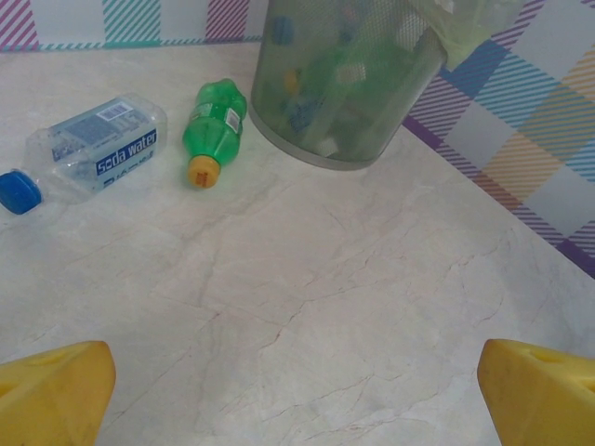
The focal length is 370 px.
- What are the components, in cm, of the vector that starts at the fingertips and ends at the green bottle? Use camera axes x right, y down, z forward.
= (-8.0, -13.1, 28.0)
